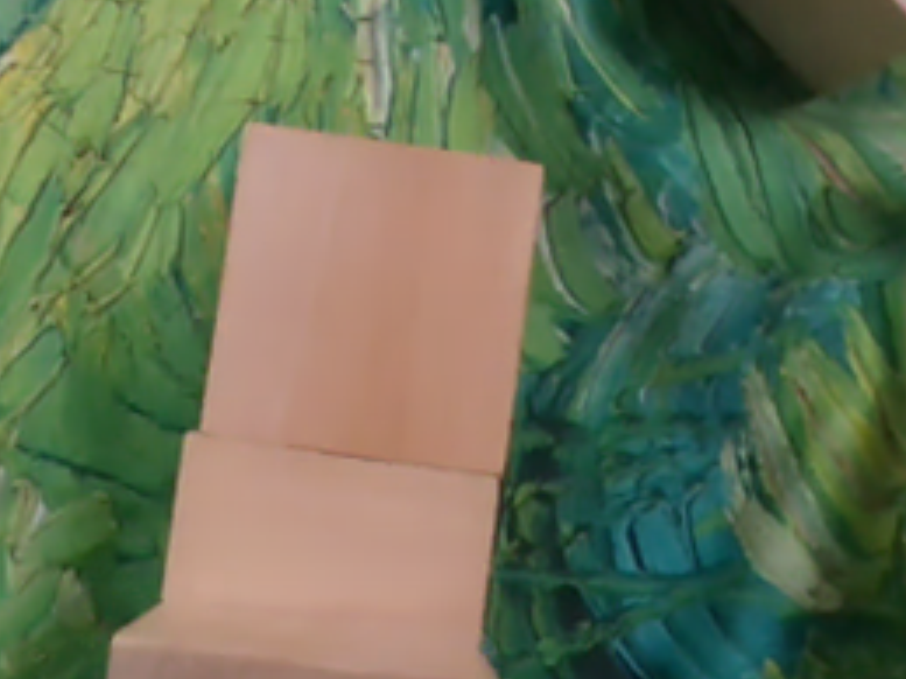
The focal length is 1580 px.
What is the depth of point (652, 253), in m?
0.346
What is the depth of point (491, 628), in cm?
35.0
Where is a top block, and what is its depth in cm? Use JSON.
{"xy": [383, 229], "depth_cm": 29.9}
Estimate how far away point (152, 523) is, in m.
0.347
